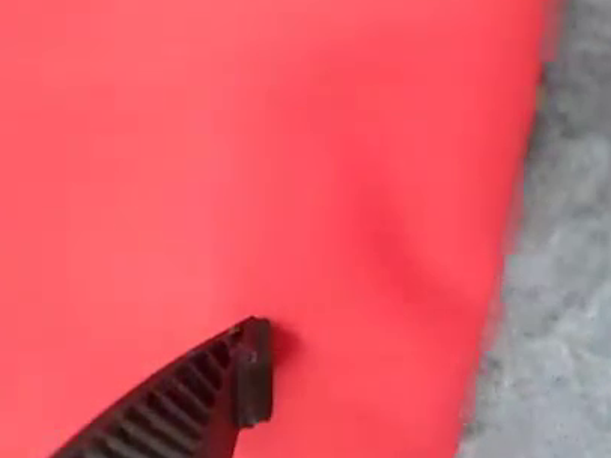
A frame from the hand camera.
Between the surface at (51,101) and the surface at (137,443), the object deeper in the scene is the surface at (51,101).
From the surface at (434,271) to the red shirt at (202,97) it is 59 mm.
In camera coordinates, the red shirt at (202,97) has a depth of 125 mm.
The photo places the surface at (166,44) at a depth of 123 mm.
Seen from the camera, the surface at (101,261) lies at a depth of 142 mm.
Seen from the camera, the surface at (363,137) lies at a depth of 125 mm.
